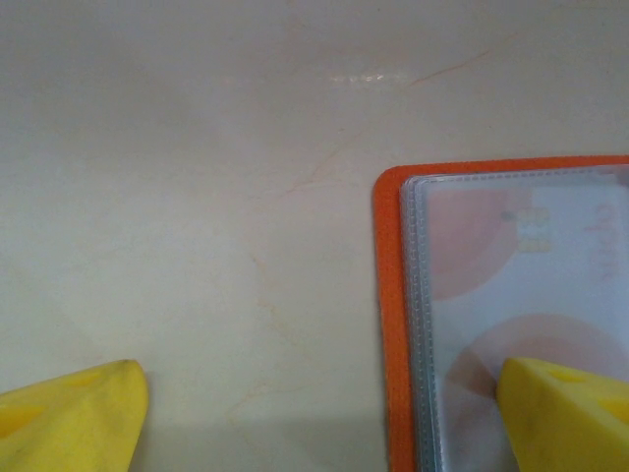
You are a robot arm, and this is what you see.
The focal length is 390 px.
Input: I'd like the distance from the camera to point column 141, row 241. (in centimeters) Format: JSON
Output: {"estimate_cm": 10.0}
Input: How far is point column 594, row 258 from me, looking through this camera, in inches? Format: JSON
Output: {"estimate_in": 4.2}
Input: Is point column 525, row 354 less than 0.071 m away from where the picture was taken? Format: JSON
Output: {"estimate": false}
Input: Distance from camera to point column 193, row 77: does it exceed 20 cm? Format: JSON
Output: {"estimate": false}
